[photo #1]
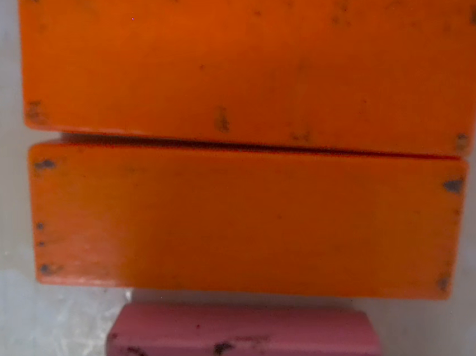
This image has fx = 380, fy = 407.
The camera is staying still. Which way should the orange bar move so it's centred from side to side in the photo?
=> right
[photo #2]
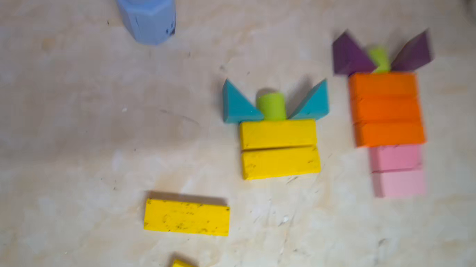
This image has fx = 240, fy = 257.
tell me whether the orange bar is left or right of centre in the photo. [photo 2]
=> right
